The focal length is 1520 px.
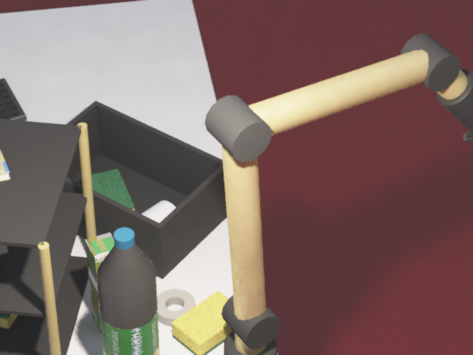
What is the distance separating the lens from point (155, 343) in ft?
7.682

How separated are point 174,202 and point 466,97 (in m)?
0.605

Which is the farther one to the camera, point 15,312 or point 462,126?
point 462,126

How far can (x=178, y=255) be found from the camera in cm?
259.4

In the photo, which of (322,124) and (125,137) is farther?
(322,124)

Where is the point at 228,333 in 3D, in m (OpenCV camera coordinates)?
(-0.014, 0.255, 2.468)

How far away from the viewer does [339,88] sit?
2.205 meters

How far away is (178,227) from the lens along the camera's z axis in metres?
2.553

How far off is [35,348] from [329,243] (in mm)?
1343

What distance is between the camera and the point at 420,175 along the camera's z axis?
3.857 metres

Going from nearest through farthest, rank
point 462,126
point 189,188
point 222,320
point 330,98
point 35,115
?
point 330,98 → point 222,320 → point 189,188 → point 35,115 → point 462,126

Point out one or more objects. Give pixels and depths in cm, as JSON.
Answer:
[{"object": "bottle", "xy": [128, 299], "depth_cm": 224.0}]

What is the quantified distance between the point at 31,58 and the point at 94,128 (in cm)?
34.9

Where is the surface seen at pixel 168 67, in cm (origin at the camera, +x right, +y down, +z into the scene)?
(-13.5, -21.9, 302.0)

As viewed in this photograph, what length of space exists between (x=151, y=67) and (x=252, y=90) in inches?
43.95

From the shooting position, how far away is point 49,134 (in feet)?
7.857

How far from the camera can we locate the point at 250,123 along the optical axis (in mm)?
2066

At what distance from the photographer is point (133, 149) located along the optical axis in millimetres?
2748
